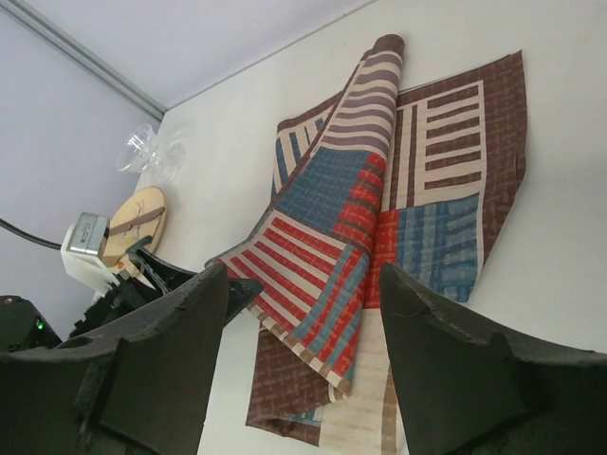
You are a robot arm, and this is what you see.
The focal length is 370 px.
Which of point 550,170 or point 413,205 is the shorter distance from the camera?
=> Point 550,170
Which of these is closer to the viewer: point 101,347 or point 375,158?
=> Point 101,347
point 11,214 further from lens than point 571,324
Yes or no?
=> Yes
